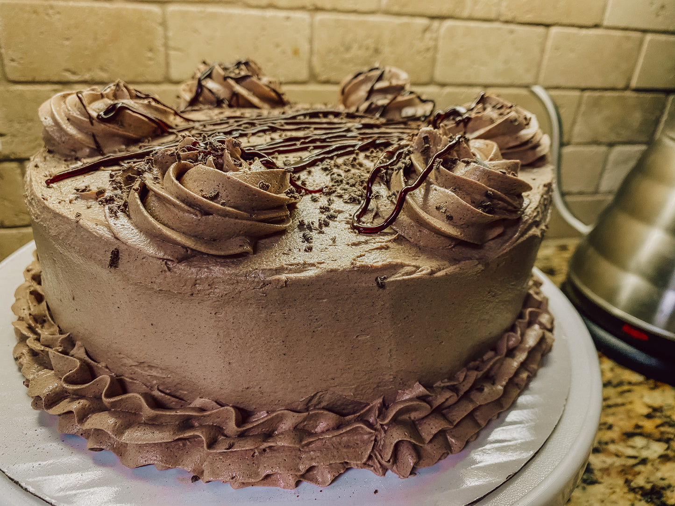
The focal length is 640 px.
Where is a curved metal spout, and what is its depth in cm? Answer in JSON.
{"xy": [557, 160], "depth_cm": 42.7}
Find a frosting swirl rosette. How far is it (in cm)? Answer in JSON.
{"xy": [202, 203], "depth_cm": 26.1}
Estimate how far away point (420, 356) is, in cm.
29.2
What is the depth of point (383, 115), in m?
0.465
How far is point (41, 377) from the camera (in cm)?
29.9
